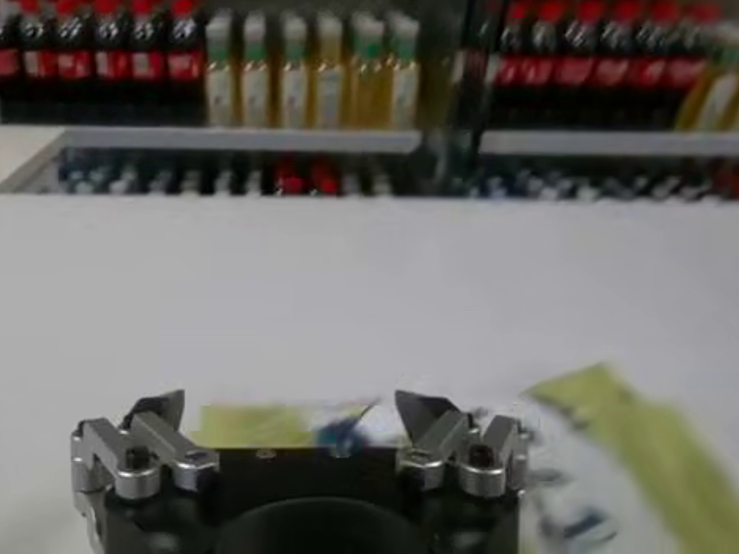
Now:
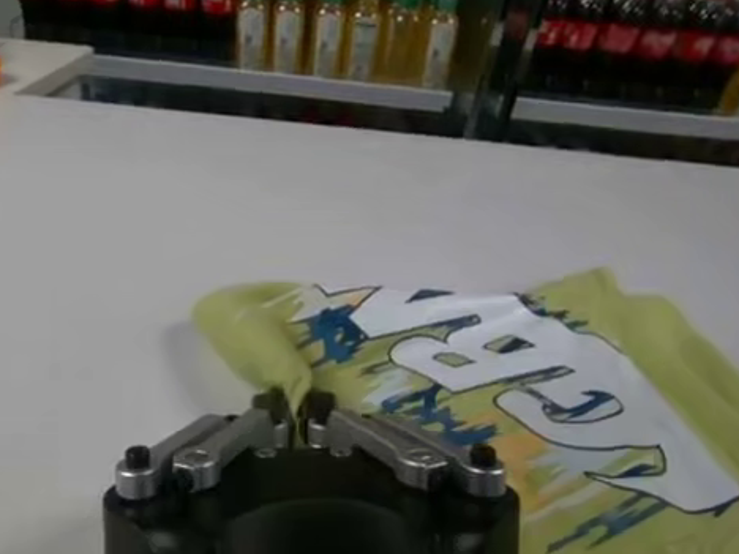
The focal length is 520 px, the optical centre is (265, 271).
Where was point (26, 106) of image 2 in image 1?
[1, 207]
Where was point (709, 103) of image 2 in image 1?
[666, 123]
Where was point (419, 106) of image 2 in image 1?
[389, 149]
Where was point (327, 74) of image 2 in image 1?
[297, 126]
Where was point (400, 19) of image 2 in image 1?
[363, 69]
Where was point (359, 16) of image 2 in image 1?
[322, 70]
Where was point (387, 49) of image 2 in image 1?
[353, 98]
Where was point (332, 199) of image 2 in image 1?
[305, 285]
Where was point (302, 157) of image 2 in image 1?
[274, 237]
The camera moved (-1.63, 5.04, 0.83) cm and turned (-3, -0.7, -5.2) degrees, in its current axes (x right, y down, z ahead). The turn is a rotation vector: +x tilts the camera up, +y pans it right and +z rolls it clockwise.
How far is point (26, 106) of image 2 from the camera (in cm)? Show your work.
Match in image 1: (1, 207)
Lens distortion: small
Without the rotation = (1, 207) rotated by (3, 0.7, 5.2) degrees = (15, 156)
Disparity in y = 156 - 106 = 50 px
Pixels from centre = 156 - 271 = -115 px
Depth = (focal length × move down - pixels from centre × move ahead) / disparity = (520 × 5.04 - (-115) × 0.83) / 50 = (2620.8 - (-95.45)) / 50 = 2716.25 / 50 = 54.3 cm
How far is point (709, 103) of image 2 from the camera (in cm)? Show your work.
Match in image 1: (666, 123)
Lens distortion: small
Without the rotation = (666, 123) rotated by (3, 0.7, 5.2) degrees = (696, 130)
Disparity in y = 130 - 103 = 27 px
Pixels from centre = 130 - 271 = -141 px
Depth = (focal length × move down - pixels from centre × move ahead) / disparity = (520 × 5.04 - (-141) × 0.83) / 27 = (2620.8 - (-117.03)) / 27 = 2737.83 / 27 = 101.4 cm
